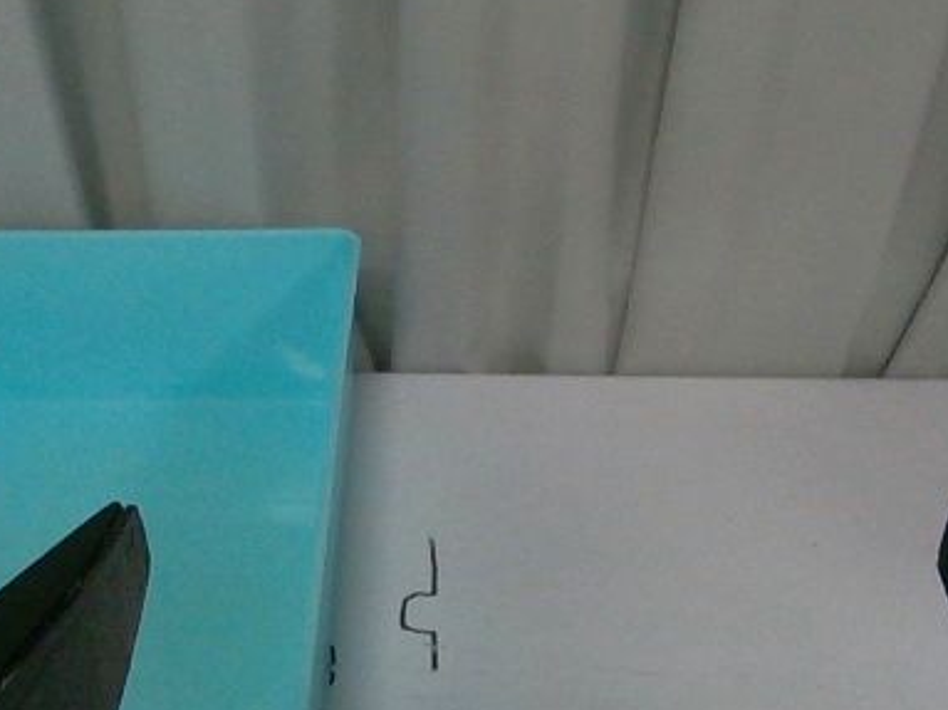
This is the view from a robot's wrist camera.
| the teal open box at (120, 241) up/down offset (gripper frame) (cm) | down 14.6 |
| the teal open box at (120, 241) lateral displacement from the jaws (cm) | left 16.5 |
